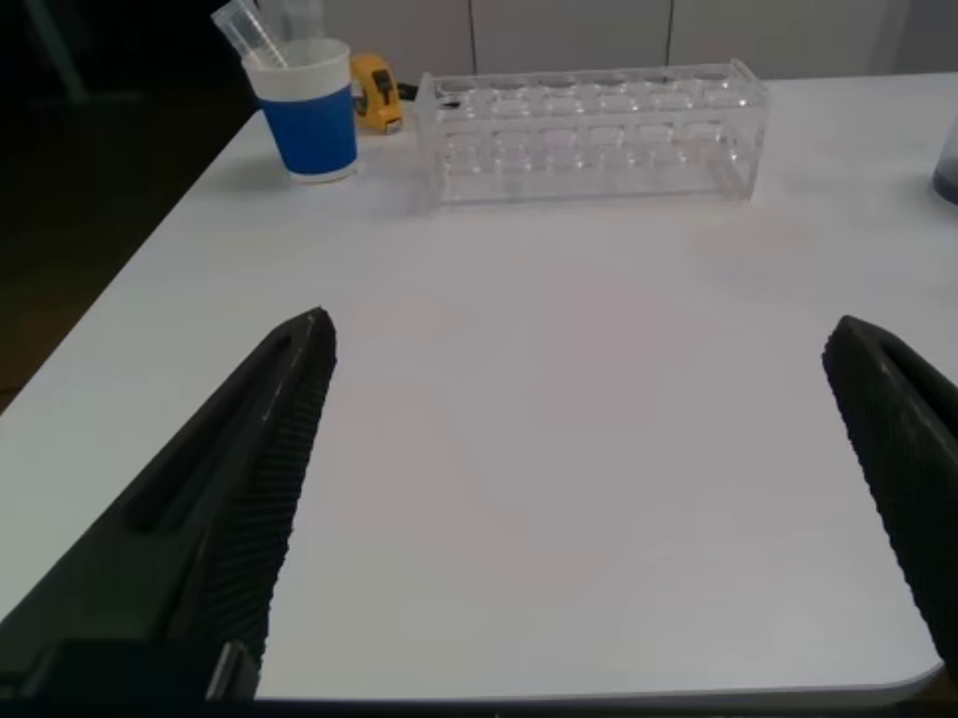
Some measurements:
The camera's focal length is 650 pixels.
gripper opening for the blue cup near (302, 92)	0.064 meters
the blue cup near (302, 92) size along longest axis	0.098 meters
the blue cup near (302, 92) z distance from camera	0.463 meters
